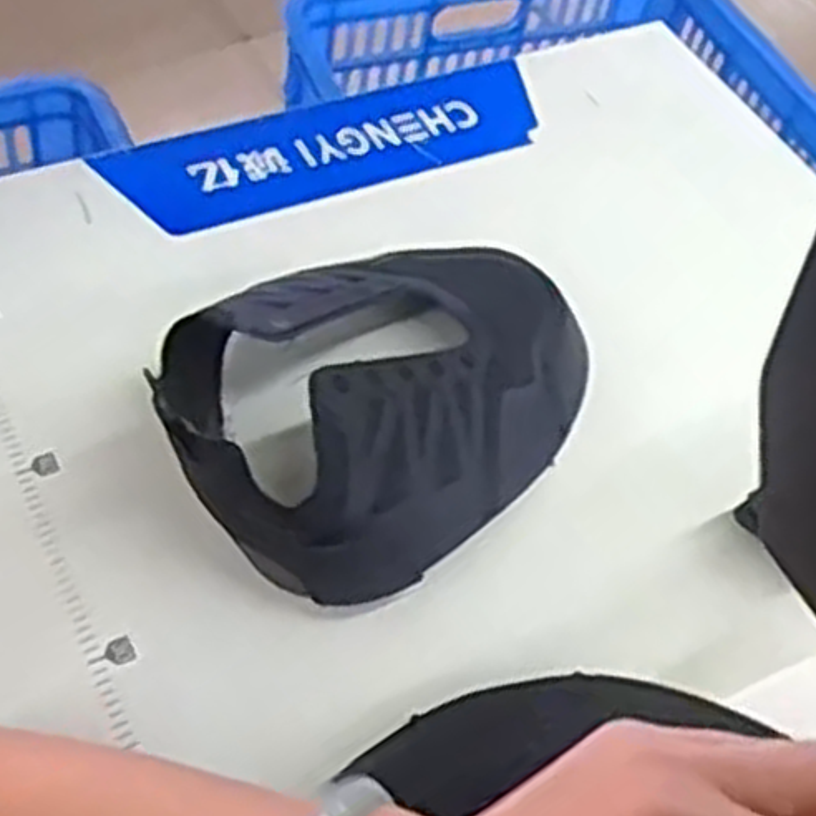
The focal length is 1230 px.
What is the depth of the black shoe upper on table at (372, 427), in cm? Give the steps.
Edge pixels: (149, 383), (587, 383)
True size: about 19.5 cm
Size in pixels = 587 - 149 = 438 px
Depth = focal length * true size / size in pixels = 1230 * 19.5 / 438 = 54.8 cm
